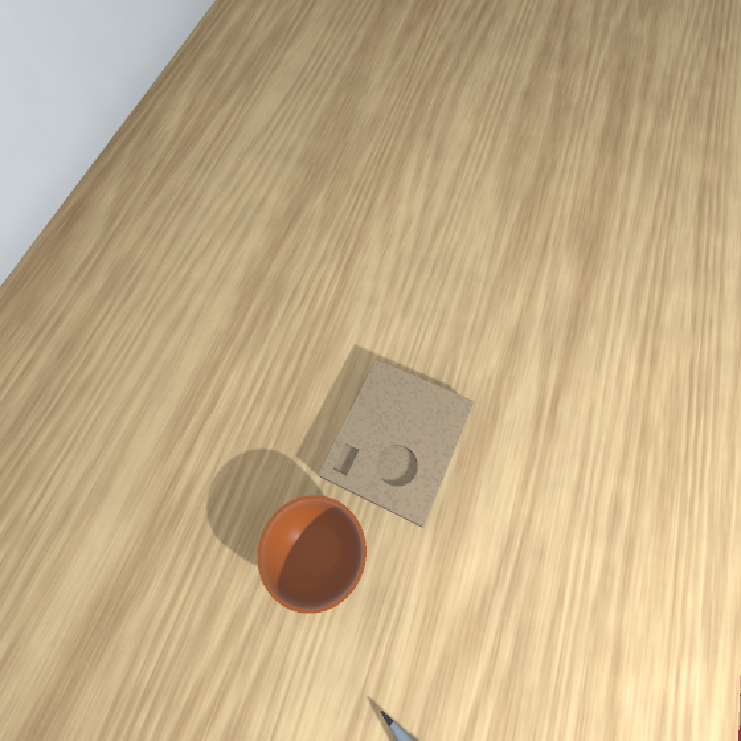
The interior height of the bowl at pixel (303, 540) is 35 millimeters.
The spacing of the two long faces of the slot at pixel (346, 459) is 13 millimeters.
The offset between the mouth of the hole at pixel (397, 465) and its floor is 6 millimeters.
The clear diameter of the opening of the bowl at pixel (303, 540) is 75 millimeters.
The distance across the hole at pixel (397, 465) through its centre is 35 millimeters.
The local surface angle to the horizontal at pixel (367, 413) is 0°.
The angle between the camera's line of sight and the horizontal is 69°.
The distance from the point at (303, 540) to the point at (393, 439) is 111 millimeters.
